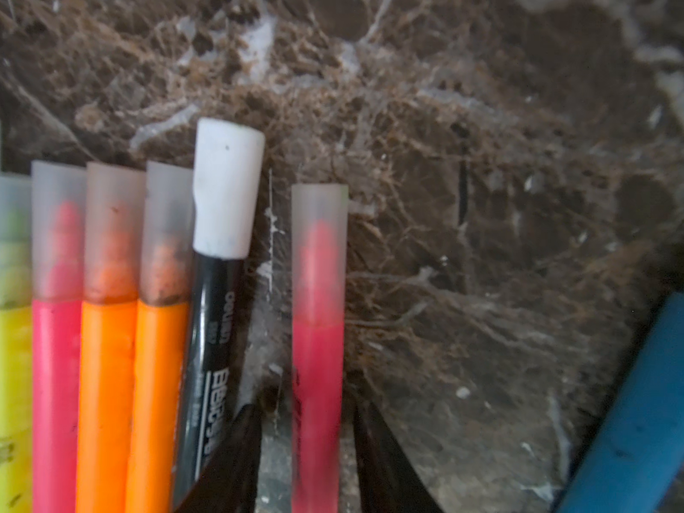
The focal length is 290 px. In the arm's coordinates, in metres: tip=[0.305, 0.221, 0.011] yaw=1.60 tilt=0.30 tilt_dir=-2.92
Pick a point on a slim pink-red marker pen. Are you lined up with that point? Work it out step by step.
Slim pink-red marker pen: pixel (317, 355)
Going straight down, the gripper lands at: (308, 419)
Offset right in the image: about 0.003 m
Offset up in the image: about 0.028 m
Image right, in the arm's axes = (cos(yaw), sin(yaw)) = (cos(1.60), sin(1.60)) = (-0.029, 1.000)
Image up, in the arm's axes = (-sin(yaw), cos(yaw)) = (-1.000, -0.029)
Move = offset right * image right + offset up * image up = 0.003 * (-0.029, 1.000) + 0.028 * (-1.000, -0.029) = (-0.028, 0.002) m
Target = tip + move = (0.305, 0.221) + (-0.028, 0.002) = (0.277, 0.223) m
Distance to move = sqrt((-0.028)^2 + 0.002^2) = 0.028 m
Lined up (within 0.02 m)? 0.028 >= 0.02, so no
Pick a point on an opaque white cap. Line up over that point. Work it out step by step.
Opaque white cap: pixel (229, 191)
Going straight down, the gripper lands at: (308, 419)
Offset right in the image: about -0.019 m
Offset up in the image: about 0.069 m
Image right, in the arm's axes = (cos(yaw), sin(yaw)) = (cos(1.60), sin(1.60)) = (-0.029, 1.000)
Image up, in the arm's axes = (-sin(yaw), cos(yaw)) = (-1.000, -0.029)
Move = offset right * image right + offset up * image up = -0.019 * (-0.029, 1.000) + 0.069 * (-1.000, -0.029) = (-0.068, -0.021) m
Target = tip + move = (0.305, 0.221) + (-0.068, -0.021) = (0.237, 0.200) m
Distance to move = sqrt((-0.068)^2 + (-0.021)^2) = 0.071 m
Lined up to begin with (within 0.02 m)? 0.071 >= 0.02, so no
